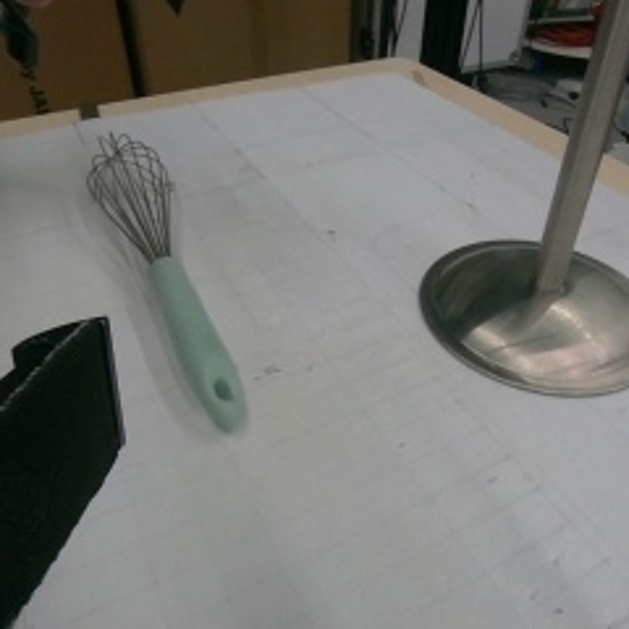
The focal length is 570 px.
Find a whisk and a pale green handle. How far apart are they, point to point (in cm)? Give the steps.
Whisk: pixel (129, 176), depth ≈ 48.8 cm
Pale green handle: pixel (197, 347), depth ≈ 29.4 cm
Gap in the image plane ≈ 16.9 cm
Depth gap = 48.8 - 29.4 = 19.4 cm
Straight-line distance = sqrt(gap in the image plane^2 + depth gap^2) = sqrt(16.9^2 + 19.4^2) = 25.7 cm
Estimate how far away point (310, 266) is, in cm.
38.9
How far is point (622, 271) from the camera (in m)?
0.388
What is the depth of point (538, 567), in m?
0.229
